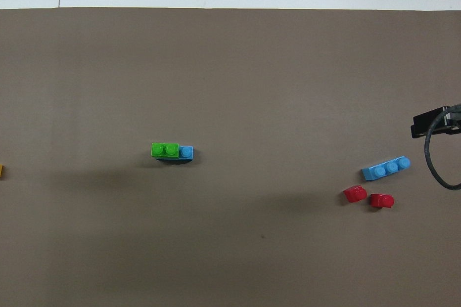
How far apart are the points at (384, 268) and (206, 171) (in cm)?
48.9
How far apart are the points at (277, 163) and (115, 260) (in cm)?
46.6
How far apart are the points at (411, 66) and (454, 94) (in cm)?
13.0
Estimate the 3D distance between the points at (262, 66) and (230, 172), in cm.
28.9
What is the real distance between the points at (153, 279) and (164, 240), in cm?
9.4
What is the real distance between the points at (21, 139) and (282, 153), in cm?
66.3
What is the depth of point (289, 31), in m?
0.890
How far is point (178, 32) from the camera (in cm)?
89.1
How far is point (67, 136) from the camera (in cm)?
85.7
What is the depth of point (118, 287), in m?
0.817
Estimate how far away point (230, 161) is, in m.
0.853
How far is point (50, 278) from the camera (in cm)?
81.4
